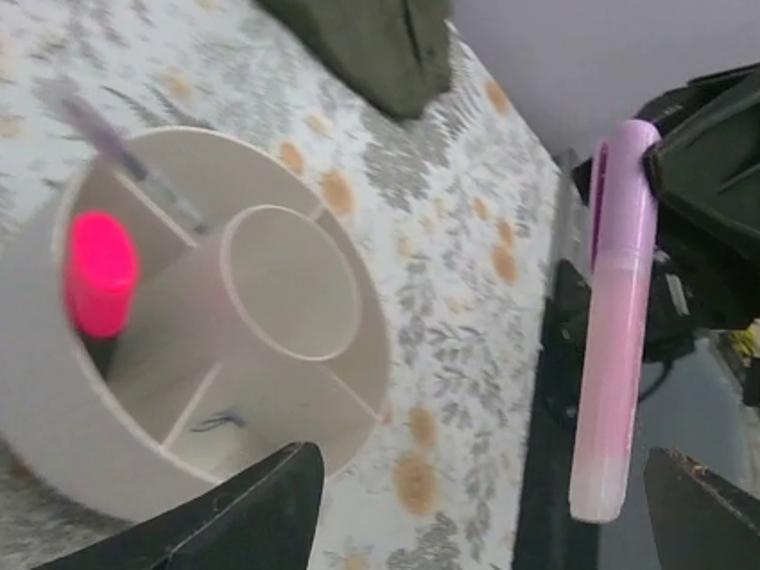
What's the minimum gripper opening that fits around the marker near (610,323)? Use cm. About 1.7 centimeters across.
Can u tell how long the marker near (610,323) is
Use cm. 11.6 centimeters or so.
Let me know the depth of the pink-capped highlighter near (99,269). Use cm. Somewhere near 19.2 centimeters.
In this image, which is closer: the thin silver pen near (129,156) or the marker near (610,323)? The marker is closest.
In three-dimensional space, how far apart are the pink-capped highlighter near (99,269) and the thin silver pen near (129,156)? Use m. 0.071 meters or so.
